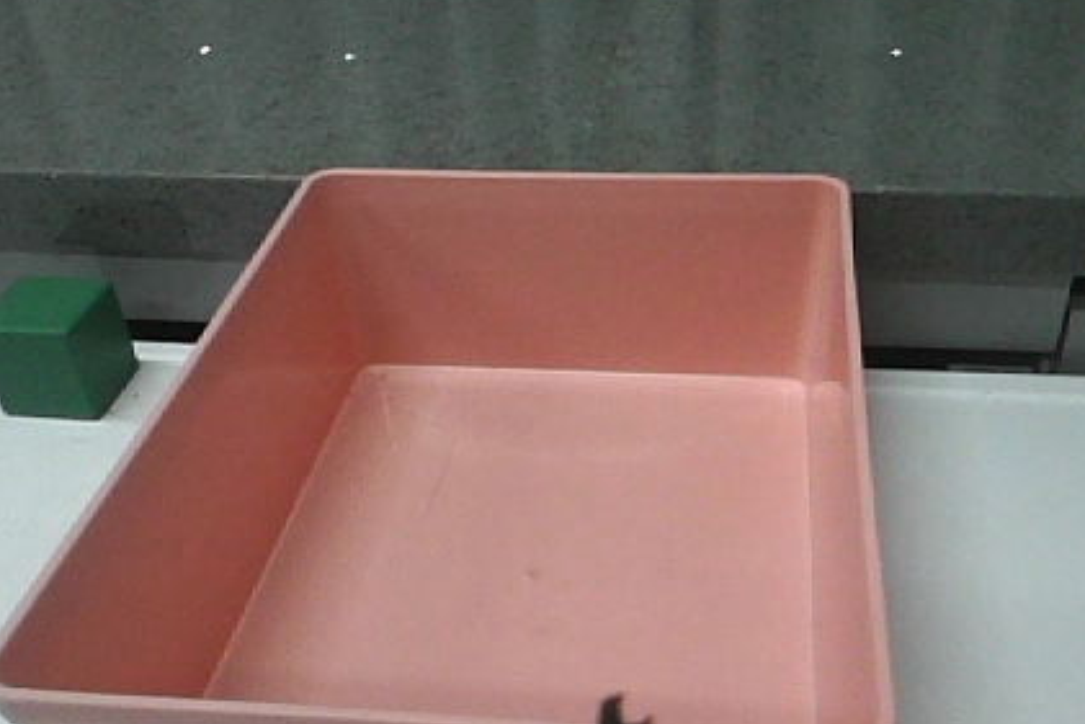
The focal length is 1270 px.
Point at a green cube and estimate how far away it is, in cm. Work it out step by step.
Location: (55, 349)
Edges: (54, 276), (54, 416)
Size in the image = 416 - 276 = 140 px
True size: about 6.7 cm
Distance = focal length * true size / size in the image = 1270 * 6.7 / 140 = 60.8 cm
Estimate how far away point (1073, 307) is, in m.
0.59
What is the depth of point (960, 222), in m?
0.56
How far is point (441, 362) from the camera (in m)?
0.62
